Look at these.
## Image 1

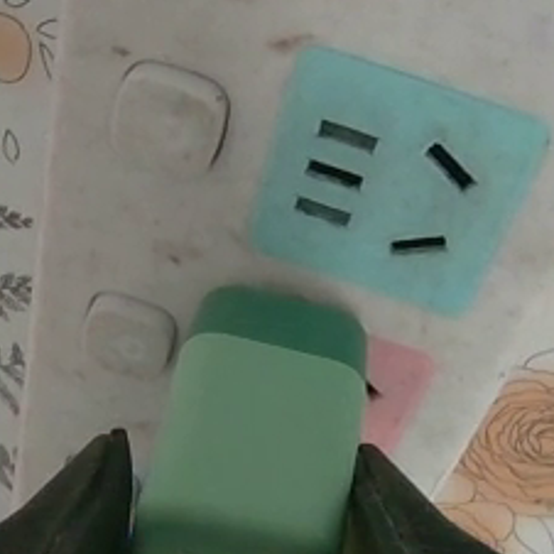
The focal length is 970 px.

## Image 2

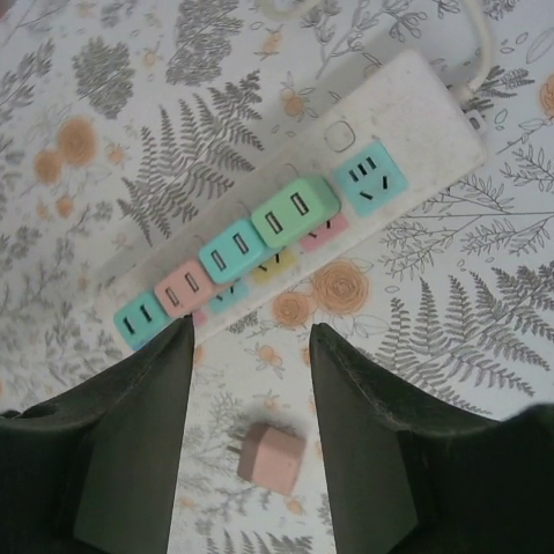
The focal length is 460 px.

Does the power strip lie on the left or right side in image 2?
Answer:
right
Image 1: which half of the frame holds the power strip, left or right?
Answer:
right
